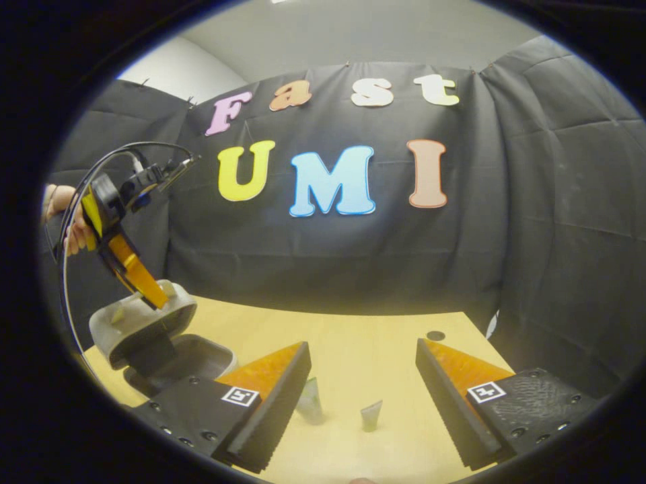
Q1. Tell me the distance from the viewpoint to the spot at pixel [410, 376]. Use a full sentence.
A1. The estimated depth of the spot at pixel [410, 376] from the camera is 0.375 m.

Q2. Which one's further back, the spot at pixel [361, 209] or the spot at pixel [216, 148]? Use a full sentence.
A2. Of the spot at pixel [361, 209] and the spot at pixel [216, 148], the one farther from the camera is the spot at pixel [216, 148].

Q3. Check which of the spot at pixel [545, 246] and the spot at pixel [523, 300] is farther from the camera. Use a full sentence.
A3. Of the spot at pixel [545, 246] and the spot at pixel [523, 300], the one farther from the camera is the spot at pixel [523, 300].

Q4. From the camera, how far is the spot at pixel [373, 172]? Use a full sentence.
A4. Relative to the camera, the spot at pixel [373, 172] sits at a depth of 0.761 m.

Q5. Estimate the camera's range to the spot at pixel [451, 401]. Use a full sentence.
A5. Measured from the camera, the spot at pixel [451, 401] is 0.055 m away.

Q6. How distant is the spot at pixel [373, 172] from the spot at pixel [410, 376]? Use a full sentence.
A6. The vector from the spot at pixel [410, 376] to the spot at pixel [373, 172] has a length of 0.737 m.

